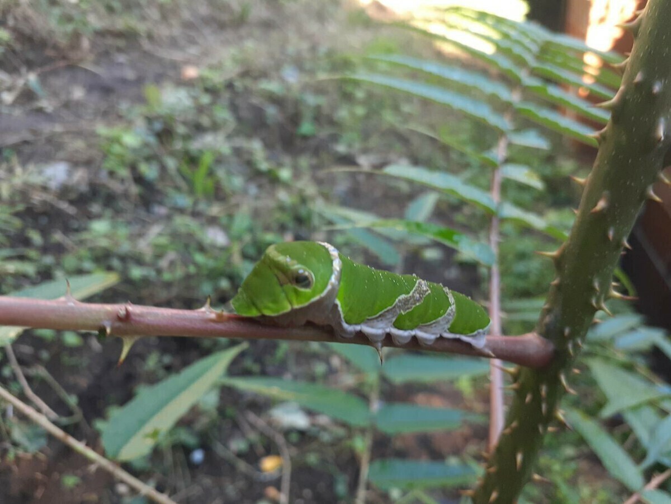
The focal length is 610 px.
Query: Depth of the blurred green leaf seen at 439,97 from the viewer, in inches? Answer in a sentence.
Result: The estimated depth of the blurred green leaf seen at 439,97 from the camera is 9.3 inches.
